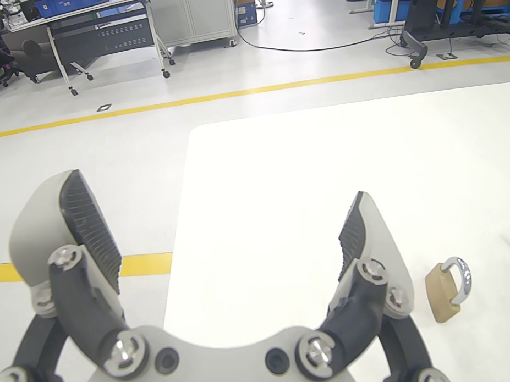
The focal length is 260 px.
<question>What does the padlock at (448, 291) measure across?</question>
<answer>4.3cm</answer>
